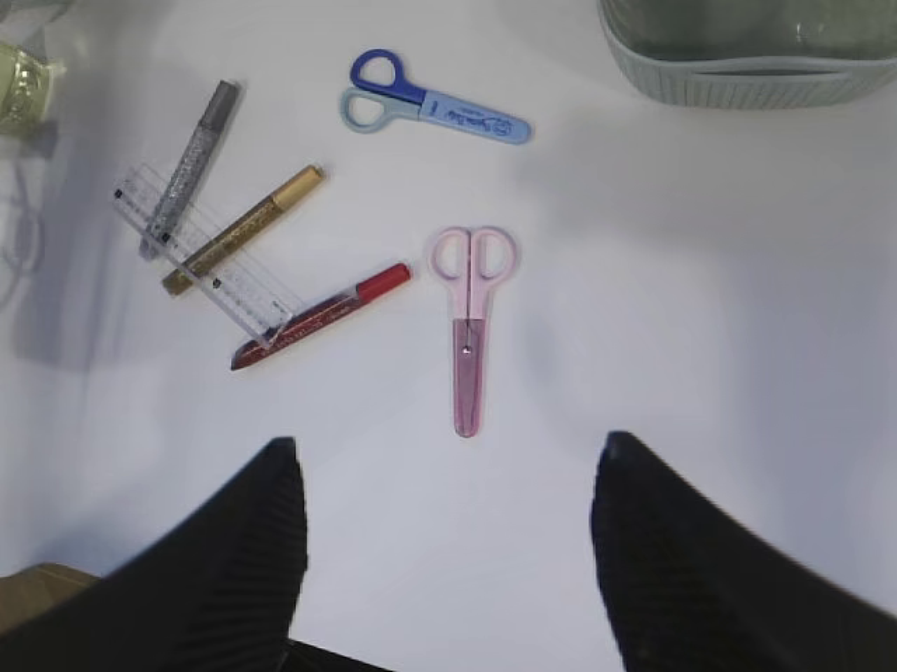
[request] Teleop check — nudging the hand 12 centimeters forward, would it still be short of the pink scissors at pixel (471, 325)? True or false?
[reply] true
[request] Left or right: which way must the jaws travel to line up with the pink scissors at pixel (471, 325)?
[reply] right
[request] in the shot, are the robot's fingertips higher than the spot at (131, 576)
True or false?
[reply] true
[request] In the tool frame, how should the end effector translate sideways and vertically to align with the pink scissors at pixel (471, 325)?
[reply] 2.0 centimeters right, 10.3 centimeters down
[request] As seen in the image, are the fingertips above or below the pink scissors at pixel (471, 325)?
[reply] below
